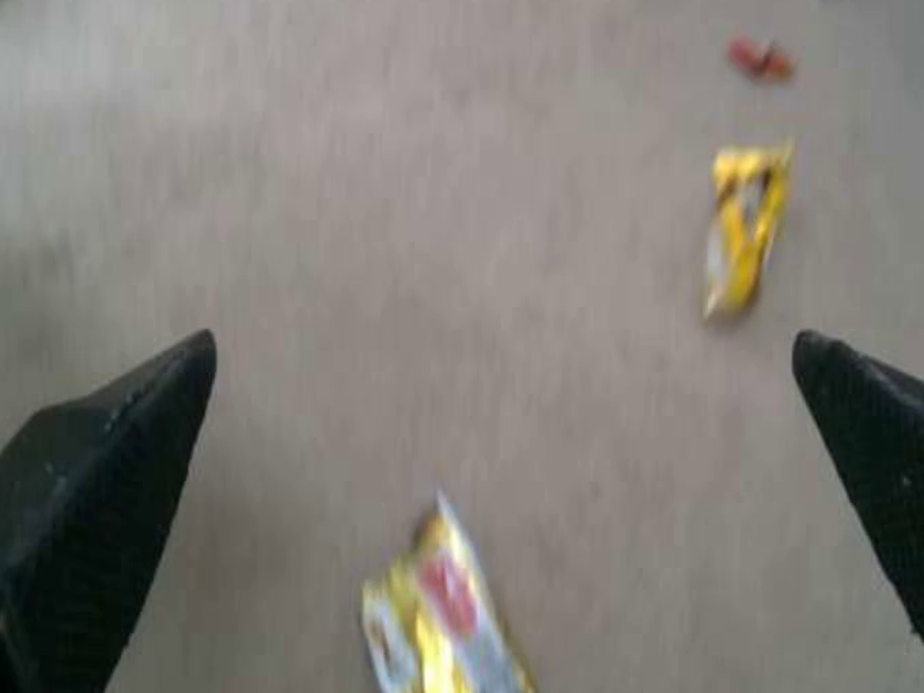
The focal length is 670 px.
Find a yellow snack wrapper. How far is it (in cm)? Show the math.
Location: (458, 690)
Endpoints: (380, 689), (505, 634)
Size in pixels = sqrt((505 - 380)**2 + (689 - 634)**2) = 137 px
Real size ~ 6.1 cm
Depth = focal length * real size / size in pixels = 670 * 6.1 / 137 = 29.8 cm
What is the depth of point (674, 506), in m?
0.389
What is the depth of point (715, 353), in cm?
45.6
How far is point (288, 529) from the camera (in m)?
0.338
